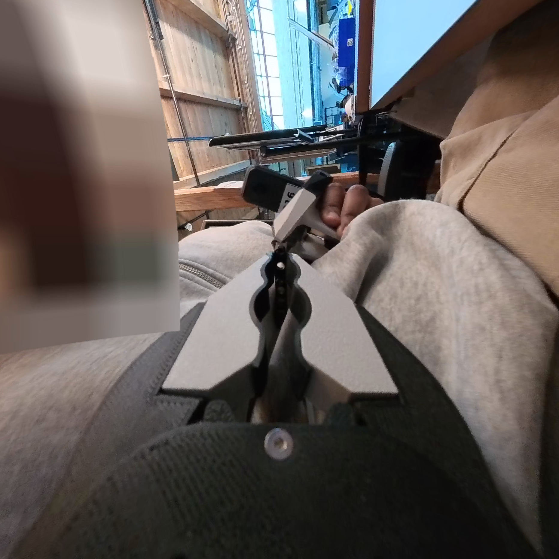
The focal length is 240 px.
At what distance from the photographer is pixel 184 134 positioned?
360.5 centimetres

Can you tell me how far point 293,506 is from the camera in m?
0.042

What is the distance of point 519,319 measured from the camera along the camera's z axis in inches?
3.13

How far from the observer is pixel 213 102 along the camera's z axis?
4.565 metres

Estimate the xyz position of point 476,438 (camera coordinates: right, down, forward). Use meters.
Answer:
(0.057, 0.046, 0.071)

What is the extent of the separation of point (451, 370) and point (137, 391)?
105mm

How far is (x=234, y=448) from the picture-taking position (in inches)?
1.95

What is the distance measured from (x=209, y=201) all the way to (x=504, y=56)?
220.5cm

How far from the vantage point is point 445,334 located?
103 millimetres

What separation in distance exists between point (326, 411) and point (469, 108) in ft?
0.894

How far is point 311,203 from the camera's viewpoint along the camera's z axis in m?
0.186

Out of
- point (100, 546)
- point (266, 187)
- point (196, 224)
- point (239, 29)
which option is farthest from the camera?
point (239, 29)

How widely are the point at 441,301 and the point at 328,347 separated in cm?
7.1

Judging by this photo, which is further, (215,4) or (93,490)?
(215,4)

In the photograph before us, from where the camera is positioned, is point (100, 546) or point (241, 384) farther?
point (241, 384)

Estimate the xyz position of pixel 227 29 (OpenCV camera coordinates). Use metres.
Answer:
(-1.004, -4.765, 4.578)

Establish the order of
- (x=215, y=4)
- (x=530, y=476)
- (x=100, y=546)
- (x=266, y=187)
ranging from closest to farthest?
(x=100, y=546), (x=530, y=476), (x=266, y=187), (x=215, y=4)

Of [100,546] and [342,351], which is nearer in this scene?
[100,546]

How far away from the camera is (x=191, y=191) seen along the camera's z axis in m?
2.135

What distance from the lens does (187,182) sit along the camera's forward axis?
3741 mm

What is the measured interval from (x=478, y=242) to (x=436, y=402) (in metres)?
0.079

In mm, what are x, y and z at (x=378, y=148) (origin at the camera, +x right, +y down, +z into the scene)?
(390, -519, 953)

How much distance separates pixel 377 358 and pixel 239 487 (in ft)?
0.160
